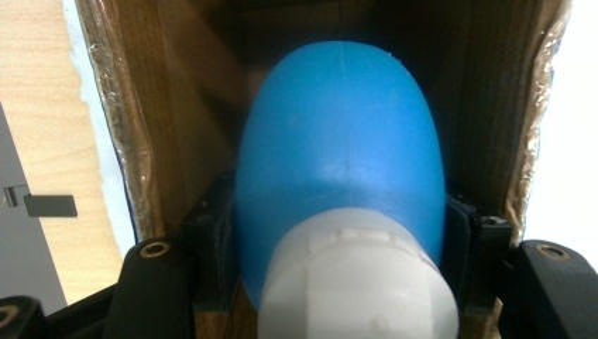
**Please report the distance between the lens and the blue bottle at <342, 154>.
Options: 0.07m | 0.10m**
0.07m

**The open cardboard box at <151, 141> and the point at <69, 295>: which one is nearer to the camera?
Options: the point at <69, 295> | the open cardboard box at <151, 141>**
the open cardboard box at <151, 141>

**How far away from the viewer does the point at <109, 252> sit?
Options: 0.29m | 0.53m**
0.29m

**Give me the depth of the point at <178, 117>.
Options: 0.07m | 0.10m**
0.10m

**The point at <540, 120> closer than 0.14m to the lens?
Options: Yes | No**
Yes

